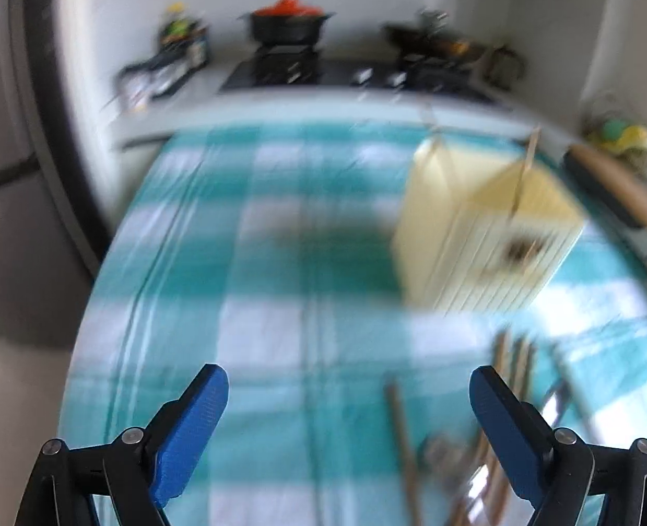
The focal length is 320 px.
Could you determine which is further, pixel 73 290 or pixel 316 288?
pixel 73 290

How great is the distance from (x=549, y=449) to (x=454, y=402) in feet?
0.687

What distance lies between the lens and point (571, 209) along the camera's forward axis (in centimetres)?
25.0

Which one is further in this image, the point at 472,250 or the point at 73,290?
the point at 73,290

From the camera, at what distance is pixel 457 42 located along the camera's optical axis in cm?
64.5

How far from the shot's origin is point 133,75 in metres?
0.515

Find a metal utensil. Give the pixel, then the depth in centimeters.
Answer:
[440, 451], 21.2 centimeters

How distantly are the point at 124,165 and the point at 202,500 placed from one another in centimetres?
68.8

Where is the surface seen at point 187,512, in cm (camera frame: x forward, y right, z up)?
(17.0, -10.6, -18.1)

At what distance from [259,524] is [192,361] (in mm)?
150

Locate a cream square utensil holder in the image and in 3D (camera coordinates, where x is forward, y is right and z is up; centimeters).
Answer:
(485, 231), at (22.3, 12.2, 2.5)

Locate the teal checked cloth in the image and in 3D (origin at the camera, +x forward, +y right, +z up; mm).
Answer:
[270,300], at (313, -52, -36)

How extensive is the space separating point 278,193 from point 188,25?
2.608ft

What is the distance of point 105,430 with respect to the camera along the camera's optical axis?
0.204m

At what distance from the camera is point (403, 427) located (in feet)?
0.750

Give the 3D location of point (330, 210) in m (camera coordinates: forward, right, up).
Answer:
(0.418, 0.009, 0.068)

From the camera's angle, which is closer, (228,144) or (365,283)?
(365,283)

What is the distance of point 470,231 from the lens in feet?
0.735

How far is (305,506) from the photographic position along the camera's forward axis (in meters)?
0.183

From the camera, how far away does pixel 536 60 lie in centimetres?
79.0
